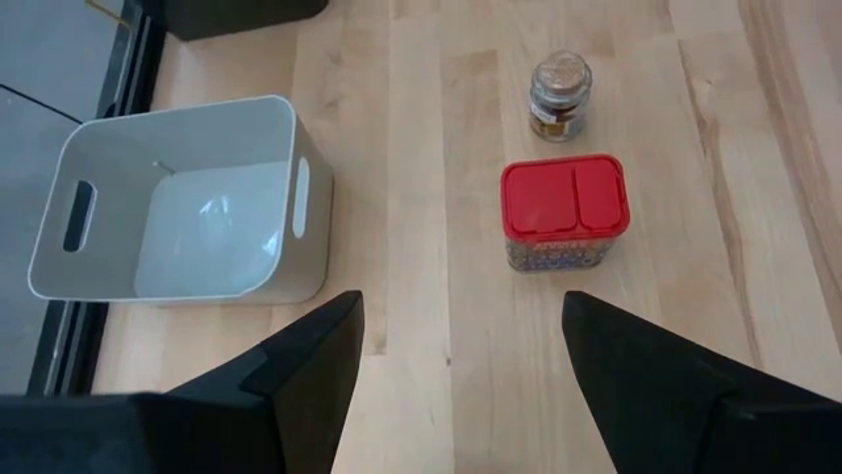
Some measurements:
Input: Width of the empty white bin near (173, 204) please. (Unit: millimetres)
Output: 204
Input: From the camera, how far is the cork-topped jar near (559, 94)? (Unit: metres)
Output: 0.278
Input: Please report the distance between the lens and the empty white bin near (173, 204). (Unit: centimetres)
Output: 38.0
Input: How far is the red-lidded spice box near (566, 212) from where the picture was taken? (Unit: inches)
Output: 8.9
